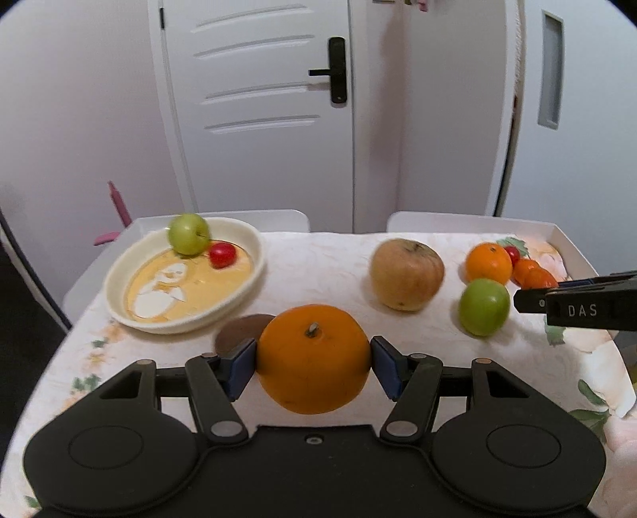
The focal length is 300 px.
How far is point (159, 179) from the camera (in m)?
1.146
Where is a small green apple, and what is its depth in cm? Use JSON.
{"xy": [188, 234], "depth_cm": 34.7}
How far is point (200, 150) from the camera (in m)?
1.195
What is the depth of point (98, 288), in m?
0.316
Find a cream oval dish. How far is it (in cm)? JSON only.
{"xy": [120, 303], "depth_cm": 29.2}
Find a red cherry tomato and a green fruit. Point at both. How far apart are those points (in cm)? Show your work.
Red cherry tomato: at (222, 254), depth: about 34.0 cm
Green fruit: at (484, 306), depth: about 23.8 cm
Gap in the image plane: about 26.7 cm
Depth gap = 34.0 - 23.8 = 10.2 cm
Distance = sqrt(gap in the image plane^2 + depth gap^2) = sqrt(26.7^2 + 10.2^2) = 28.6 cm
